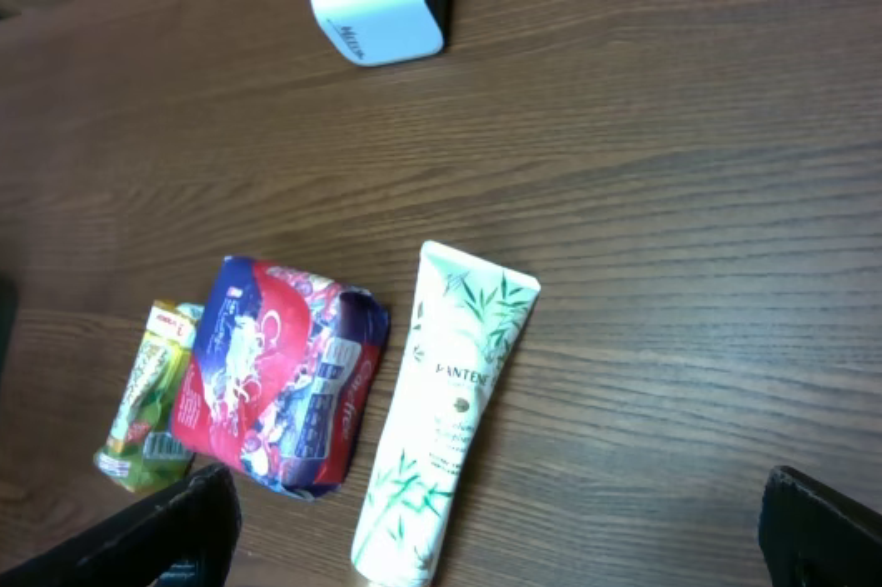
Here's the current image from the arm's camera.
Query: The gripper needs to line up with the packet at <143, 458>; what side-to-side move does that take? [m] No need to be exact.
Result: Left: 0.25 m
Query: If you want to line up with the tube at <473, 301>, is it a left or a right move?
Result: Left
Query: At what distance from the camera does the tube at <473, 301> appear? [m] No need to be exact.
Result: 0.30 m
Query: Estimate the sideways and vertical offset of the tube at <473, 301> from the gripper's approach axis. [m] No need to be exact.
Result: Left: 0.01 m, down: 0.06 m
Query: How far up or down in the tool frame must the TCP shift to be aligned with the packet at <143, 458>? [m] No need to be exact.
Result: Down: 0.19 m
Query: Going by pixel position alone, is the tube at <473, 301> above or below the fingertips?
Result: Above
